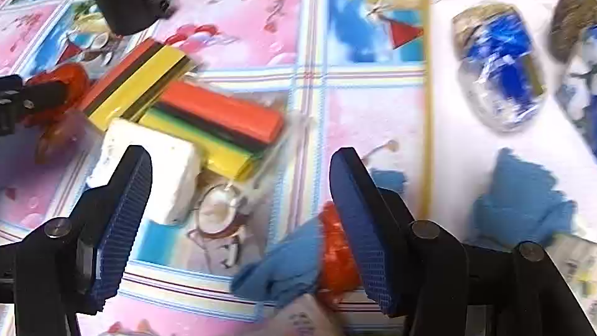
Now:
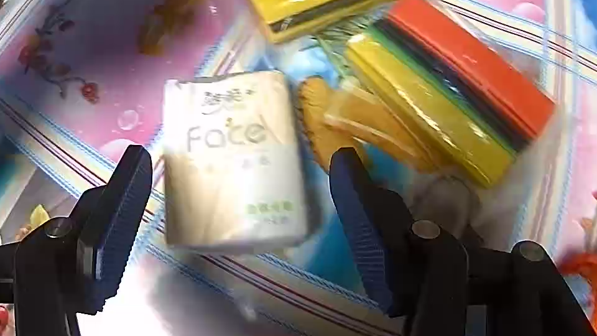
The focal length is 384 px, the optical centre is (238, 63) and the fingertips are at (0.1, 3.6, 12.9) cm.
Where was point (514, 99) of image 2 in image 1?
[253, 123]
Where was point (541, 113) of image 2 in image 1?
[277, 126]
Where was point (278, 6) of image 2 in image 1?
[105, 119]
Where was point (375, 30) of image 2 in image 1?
[153, 109]
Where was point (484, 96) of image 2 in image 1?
[224, 127]
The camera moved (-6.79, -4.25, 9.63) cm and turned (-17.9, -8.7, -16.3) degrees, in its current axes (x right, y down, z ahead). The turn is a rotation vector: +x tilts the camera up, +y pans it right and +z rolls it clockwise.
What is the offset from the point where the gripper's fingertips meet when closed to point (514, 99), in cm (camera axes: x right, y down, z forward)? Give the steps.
In image 1: (253, 123)
Lens distortion: too large to triangulate
Estimated depth ≈ 11.8 cm
Right of the camera ≈ 10.5 cm
Down from the camera ≈ 1.4 cm
Offset = (right, down, depth) - fingertips = (10.5, 1.4, 11.8) - (0.1, 3.6, 12.9) = (10.4, -2.2, -1.1) cm
Would the fingertips close on that exact spot? no
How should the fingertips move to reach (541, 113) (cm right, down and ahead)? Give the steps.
In image 1: (277, 126)
Lens distortion: too large to triangulate
Estimated depth ≈ 11.2 cm
Right of the camera ≈ 11.5 cm
Down from the camera ≈ 1.9 cm
Offset = (right, down, depth) - fingertips = (11.5, 1.9, 11.2) - (0.1, 3.6, 12.9) = (11.4, -1.7, -1.7) cm
Would the fingertips close on that exact spot? no
